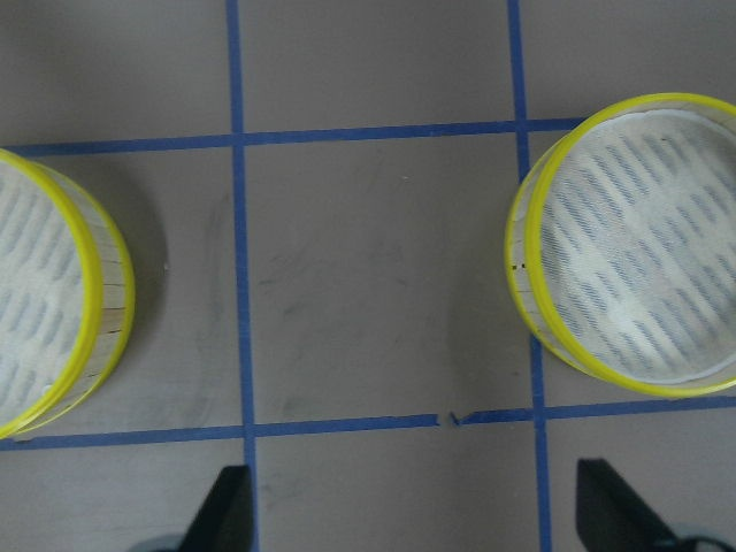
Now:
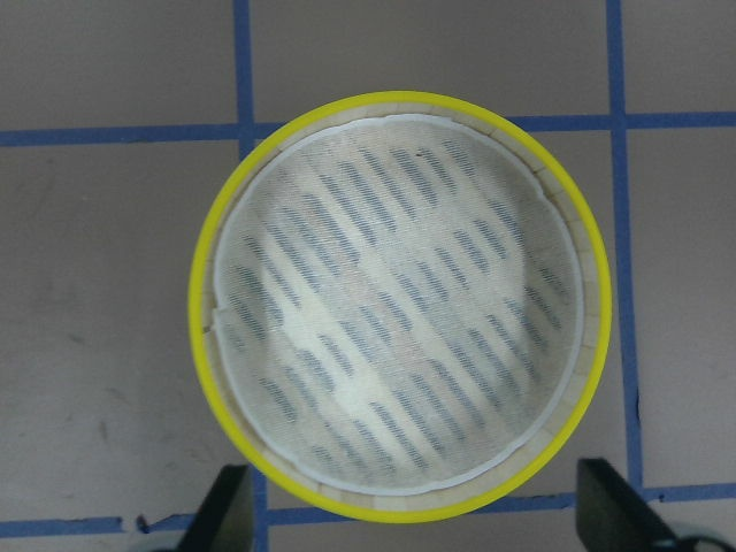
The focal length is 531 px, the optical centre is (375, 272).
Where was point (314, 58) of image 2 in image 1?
[573, 68]
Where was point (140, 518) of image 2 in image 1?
[451, 414]
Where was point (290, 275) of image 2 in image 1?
[573, 228]
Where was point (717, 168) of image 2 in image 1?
out of view
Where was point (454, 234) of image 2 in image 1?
[691, 196]
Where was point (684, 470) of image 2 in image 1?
out of view
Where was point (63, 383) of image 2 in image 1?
[393, 314]
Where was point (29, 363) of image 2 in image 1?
[367, 300]
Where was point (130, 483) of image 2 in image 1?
[444, 389]
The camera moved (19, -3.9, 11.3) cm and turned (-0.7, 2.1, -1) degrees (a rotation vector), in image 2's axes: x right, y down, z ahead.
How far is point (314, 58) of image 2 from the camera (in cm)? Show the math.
Same point in image 1: (573, 68)
Lens distortion: small
Without the rotation = (573, 68) rotated by (0.7, -2.1, 1) degrees = (556, 67)
Shift in x = 556 − 314 = 242 px
Pixels from centre = 556 − 375 = 181 px
Depth = (focal length × move right − pixels from centre × move ahead) / shift = (531 × 19 − 181 × 11.3) / 242 = (10089 − 2045.3) / 242 = 8043.7 / 242 = 33.2 cm
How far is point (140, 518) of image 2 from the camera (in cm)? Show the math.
Same point in image 1: (451, 414)
Lens distortion: small
Without the rotation = (451, 414) rotated by (0.7, -2.1, 1) degrees = (429, 408)
Shift in x = 429 − 140 = 289 px
Pixels from centre = 429 − 375 = 54 px
Depth = (focal length × move right − pixels from centre × move ahead) / shift = (531 × 19 − 54 × 11.3) / 289 = (10089 − 610.2) / 289 = 9478.8 / 289 = 32.8 cm
